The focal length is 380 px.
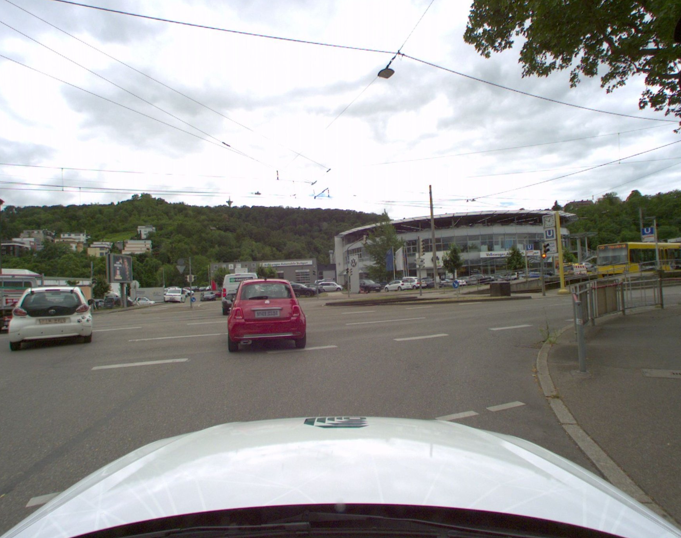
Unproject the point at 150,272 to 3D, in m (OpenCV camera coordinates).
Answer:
(-37.56, 0.58, 74.42)

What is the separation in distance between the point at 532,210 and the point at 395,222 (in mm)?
24781

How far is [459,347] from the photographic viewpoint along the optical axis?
798 cm

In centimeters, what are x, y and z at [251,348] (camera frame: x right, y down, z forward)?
(-187, 163, 790)

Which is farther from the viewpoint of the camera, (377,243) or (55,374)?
(377,243)

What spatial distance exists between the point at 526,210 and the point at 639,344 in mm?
71146

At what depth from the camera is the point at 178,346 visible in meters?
8.62

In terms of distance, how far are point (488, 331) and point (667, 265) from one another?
33.8 meters

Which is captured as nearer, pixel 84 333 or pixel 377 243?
pixel 84 333

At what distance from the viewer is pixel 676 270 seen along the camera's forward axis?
31.4 meters

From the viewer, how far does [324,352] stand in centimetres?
762

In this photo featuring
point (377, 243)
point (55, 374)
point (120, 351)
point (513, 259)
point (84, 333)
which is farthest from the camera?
point (377, 243)

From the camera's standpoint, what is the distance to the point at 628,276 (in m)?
25.9

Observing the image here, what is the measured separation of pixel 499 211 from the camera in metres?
70.1

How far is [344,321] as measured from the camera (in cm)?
1263

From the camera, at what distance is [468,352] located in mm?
7457

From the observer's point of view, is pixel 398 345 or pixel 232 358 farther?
pixel 398 345

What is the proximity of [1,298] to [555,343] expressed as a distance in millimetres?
16939

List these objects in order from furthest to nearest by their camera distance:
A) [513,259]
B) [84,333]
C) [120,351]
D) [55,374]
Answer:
1. [513,259]
2. [84,333]
3. [120,351]
4. [55,374]

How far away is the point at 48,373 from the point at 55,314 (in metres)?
2.87

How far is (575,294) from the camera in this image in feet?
25.1

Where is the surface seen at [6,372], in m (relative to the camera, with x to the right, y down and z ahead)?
(-5.71, 1.76, 6.35)

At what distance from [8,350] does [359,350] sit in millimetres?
8376
